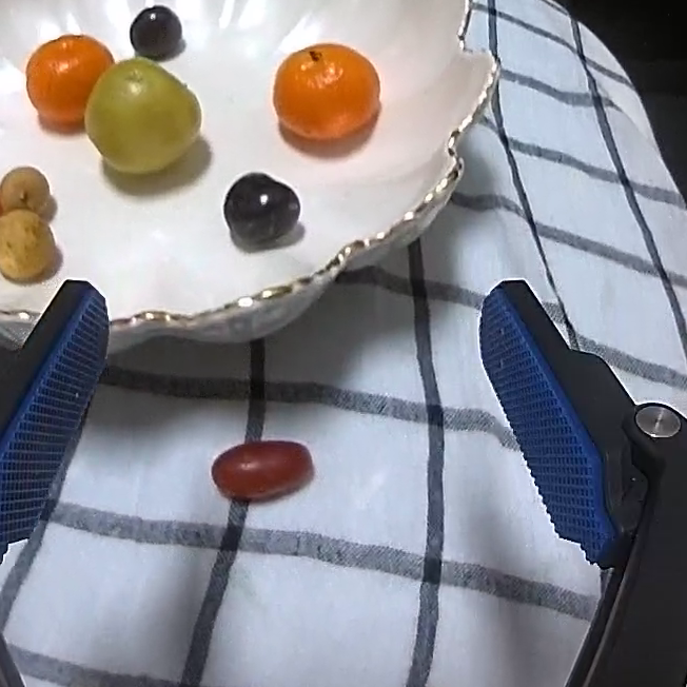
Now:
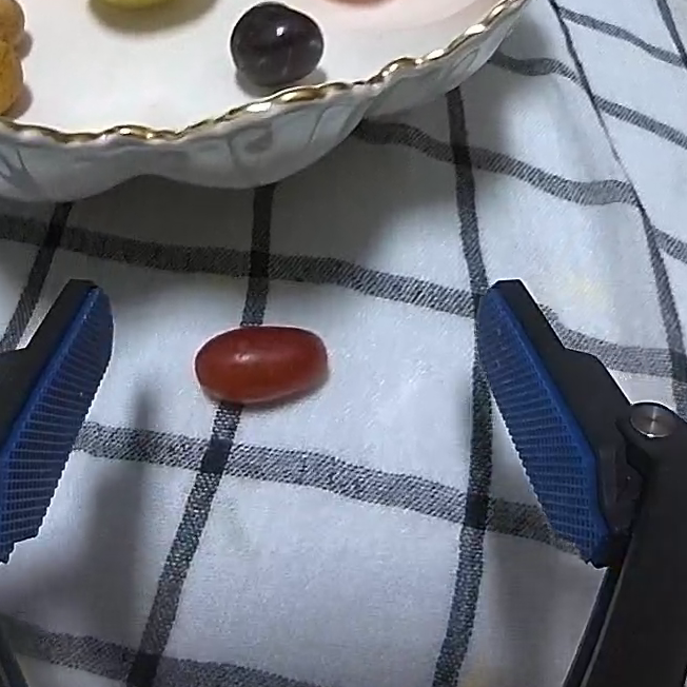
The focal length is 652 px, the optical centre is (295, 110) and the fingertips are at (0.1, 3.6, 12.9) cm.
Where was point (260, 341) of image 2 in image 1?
[261, 452]
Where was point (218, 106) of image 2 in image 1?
[217, 281]
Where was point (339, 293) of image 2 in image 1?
[321, 410]
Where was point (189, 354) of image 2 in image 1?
[206, 464]
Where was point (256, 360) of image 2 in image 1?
[258, 467]
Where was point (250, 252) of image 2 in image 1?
[249, 380]
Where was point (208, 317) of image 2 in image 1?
[219, 435]
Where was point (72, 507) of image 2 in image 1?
[126, 580]
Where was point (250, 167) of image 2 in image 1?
[245, 331]
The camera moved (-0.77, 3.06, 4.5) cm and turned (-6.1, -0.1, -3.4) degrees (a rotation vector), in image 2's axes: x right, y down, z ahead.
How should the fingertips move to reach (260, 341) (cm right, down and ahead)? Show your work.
Same point in image 1: (261, 452)
Lens distortion: too large to triangulate
Estimated depth ≈ 14.0 cm
Right of the camera ≈ -0.8 cm
Down from the camera ≈ 5.2 cm
From the fingertips = (right, down, depth) - fingertips = (-0.8, 5.2, 14.0) - (0.1, 3.6, 12.9) = (-0.9, 1.6, 1.1) cm
If I closed now, would that point be between the fingertips? maybe
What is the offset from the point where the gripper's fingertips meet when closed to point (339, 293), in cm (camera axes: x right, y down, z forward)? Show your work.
Same point in image 1: (321, 410)
Lens distortion: too large to triangulate
Estimated depth ≈ 16.3 cm
Right of the camera = (x - centre x) * depth / focal length = (339 - 295) * 16.3 / 652 = 1.1 cm
Down from the camera = (y - centre y) * depth / focal length = (293 - 110) * 16.3 / 652 = 4.6 cm
From the fingertips = (right, down, depth) - fingertips = (1.1, 4.6, 16.3) - (0.1, 3.6, 12.9) = (1.0, 1.0, 3.4) cm
If I closed now, would that point be between the fingertips? no
